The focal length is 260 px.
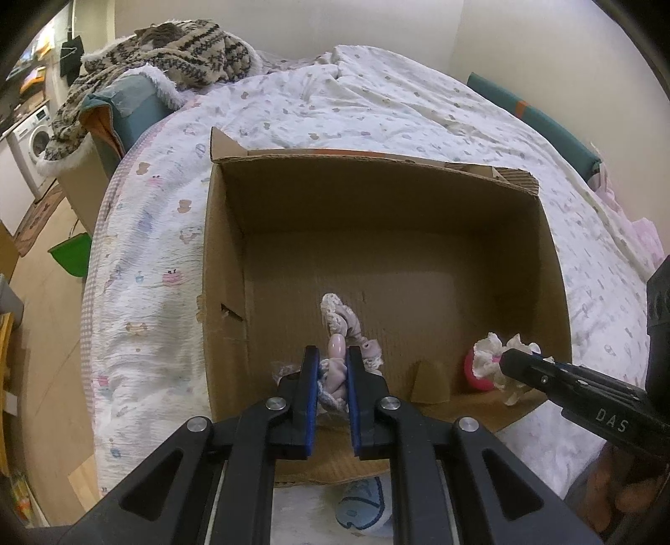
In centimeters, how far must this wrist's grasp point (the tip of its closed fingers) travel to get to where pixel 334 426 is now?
9.0

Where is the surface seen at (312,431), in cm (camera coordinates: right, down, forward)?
(-0.6, 4.6, 7.2)

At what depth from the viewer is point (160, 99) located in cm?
35.8

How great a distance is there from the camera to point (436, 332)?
9.30 inches

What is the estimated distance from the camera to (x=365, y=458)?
0.066 m

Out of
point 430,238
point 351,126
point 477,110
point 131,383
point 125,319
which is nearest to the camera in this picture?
point 131,383

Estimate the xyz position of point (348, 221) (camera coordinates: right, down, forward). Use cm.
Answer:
(1.5, -5.7, 22.6)

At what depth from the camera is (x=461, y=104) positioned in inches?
31.20

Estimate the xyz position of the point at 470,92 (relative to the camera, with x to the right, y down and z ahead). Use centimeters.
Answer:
(62.1, -85.9, 78.7)

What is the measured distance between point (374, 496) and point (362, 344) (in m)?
0.110

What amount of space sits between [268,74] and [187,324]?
831 mm

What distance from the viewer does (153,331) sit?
0.202m

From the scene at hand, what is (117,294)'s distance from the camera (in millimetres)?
199

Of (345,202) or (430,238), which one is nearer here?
(345,202)

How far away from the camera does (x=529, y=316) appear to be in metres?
0.207

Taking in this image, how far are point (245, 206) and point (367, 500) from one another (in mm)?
226

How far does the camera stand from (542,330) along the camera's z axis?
0.620 ft

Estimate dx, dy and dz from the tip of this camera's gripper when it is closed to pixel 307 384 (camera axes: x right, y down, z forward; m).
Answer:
(-0.009, 0.002, -0.039)

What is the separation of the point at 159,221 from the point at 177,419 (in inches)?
9.21

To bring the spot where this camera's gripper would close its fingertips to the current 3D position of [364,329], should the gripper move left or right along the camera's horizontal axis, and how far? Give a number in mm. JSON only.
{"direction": "right", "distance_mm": 29}

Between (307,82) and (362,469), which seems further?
(307,82)

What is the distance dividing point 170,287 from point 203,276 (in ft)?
0.508

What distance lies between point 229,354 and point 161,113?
1.895 ft

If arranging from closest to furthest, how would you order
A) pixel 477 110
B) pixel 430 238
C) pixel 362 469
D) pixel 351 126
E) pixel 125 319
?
pixel 362 469
pixel 125 319
pixel 430 238
pixel 351 126
pixel 477 110

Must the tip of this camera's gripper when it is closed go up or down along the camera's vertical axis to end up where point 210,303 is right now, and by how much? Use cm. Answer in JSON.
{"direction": "up", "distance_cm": 2.6}

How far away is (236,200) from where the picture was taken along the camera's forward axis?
0.549 ft
